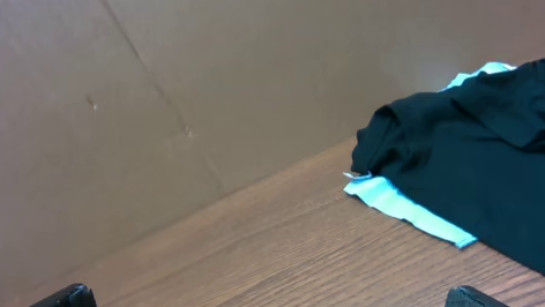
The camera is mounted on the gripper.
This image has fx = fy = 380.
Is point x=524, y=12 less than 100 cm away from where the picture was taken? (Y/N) Y
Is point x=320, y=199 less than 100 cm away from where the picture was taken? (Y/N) Y
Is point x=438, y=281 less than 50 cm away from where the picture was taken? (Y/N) Y
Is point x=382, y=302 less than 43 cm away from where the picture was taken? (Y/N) Y
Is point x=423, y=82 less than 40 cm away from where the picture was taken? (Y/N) N
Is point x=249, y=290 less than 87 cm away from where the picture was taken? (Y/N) Y
